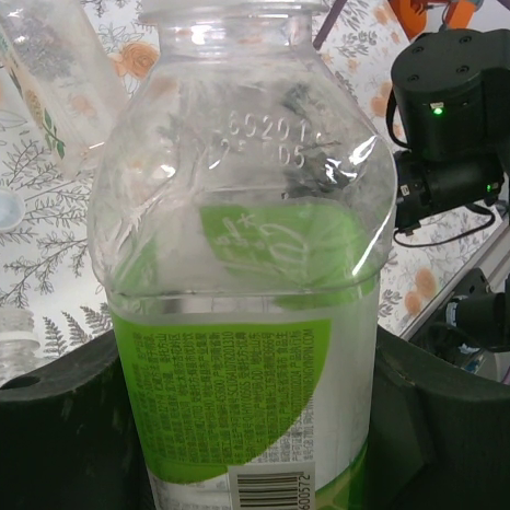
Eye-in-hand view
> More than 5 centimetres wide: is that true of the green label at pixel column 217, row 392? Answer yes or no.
No.
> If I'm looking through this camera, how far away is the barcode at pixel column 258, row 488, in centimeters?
8.2 centimetres from the camera.
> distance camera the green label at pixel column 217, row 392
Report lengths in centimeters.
The green label at pixel column 217, row 392 sits about 7.6 centimetres away.
